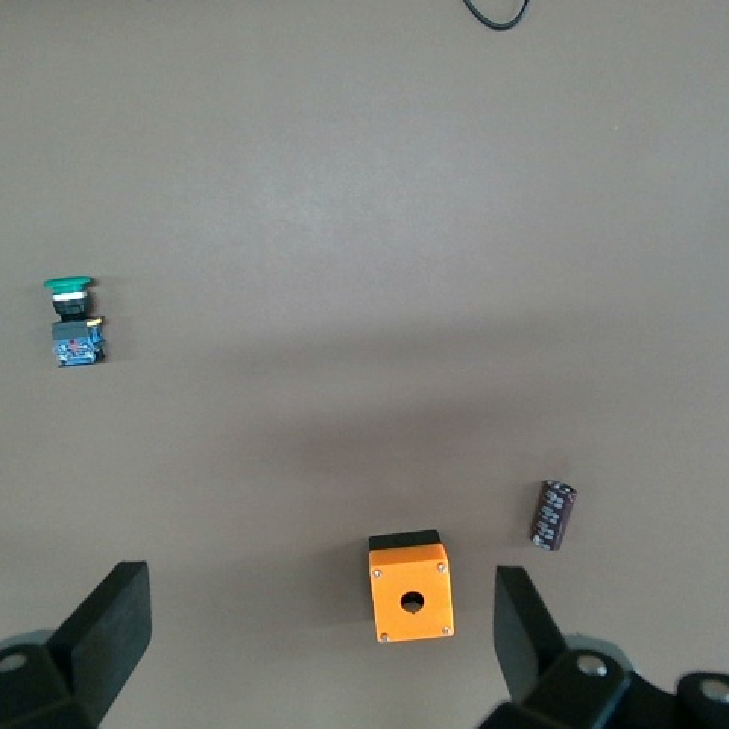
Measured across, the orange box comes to 72 mm.
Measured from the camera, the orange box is 538 mm away.
